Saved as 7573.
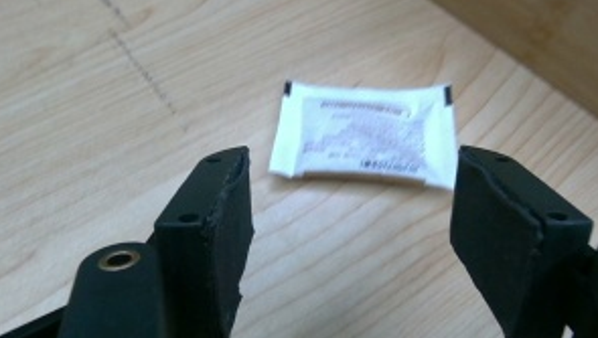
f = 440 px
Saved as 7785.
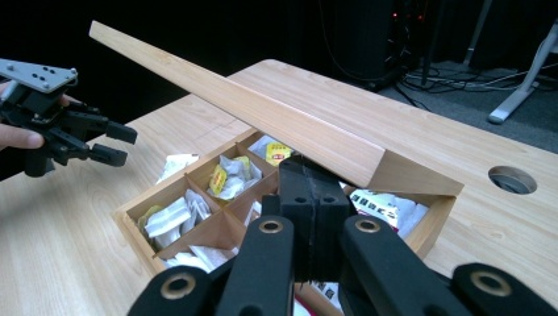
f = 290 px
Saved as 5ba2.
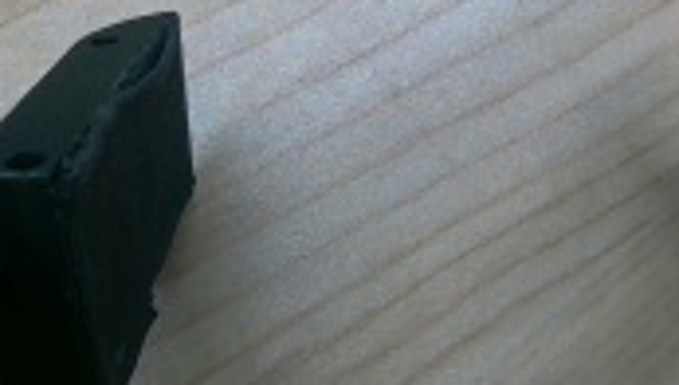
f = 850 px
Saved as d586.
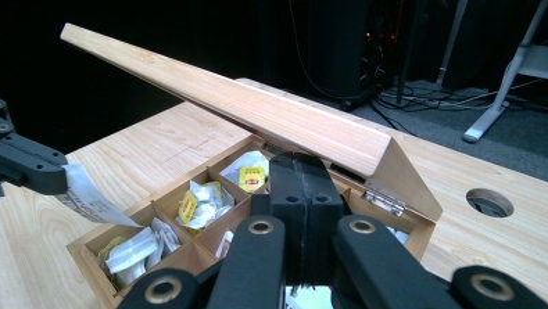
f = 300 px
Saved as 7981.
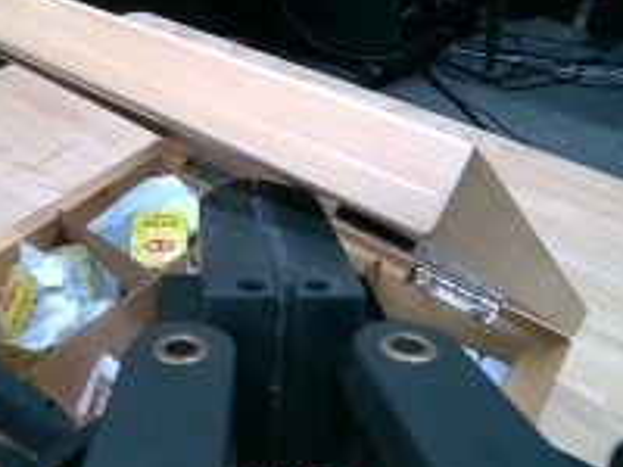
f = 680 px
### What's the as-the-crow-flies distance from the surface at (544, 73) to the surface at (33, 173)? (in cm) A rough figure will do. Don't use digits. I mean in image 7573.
twenty-one centimetres

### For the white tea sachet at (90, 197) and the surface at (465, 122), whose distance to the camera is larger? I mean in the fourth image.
the surface at (465, 122)

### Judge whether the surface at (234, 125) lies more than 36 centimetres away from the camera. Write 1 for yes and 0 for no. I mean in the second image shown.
1

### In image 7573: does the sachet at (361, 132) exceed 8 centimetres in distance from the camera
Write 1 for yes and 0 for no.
1

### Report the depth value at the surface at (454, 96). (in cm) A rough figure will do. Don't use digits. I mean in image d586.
one hundred ninety-two centimetres

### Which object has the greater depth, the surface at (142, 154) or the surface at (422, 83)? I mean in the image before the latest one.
the surface at (422, 83)

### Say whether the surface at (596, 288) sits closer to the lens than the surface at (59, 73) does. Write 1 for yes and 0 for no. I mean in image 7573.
1

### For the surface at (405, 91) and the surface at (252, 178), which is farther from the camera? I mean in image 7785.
the surface at (405, 91)

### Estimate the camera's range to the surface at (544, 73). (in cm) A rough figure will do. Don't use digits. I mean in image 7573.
nineteen centimetres

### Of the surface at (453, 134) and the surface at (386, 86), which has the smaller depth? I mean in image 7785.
the surface at (453, 134)

